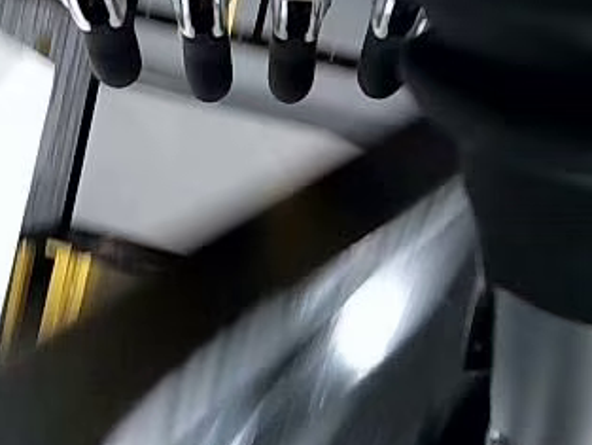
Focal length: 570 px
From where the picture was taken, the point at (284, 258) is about 3.2 in away.
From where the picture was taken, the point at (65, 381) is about 2.7 in away.
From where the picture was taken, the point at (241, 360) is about 3.2 in away.
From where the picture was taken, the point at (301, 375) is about 5.2 in away.
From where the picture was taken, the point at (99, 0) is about 5.6 in away.
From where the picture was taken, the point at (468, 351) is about 5.8 in away.
